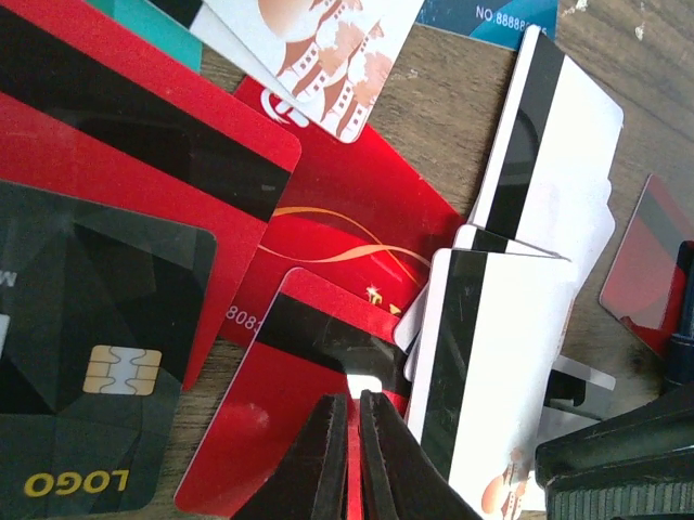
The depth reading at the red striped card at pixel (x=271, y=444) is 9.1 cm.
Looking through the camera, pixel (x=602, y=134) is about 13.5 cm away.
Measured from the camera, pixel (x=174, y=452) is 8.1 cm away.
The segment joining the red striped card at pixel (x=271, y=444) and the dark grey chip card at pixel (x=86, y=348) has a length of 4.2 cm.
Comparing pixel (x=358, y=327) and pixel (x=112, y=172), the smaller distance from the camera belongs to pixel (x=112, y=172).
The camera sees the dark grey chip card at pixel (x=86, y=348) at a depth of 7.0 cm.
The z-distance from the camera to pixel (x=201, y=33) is 7.1 cm.
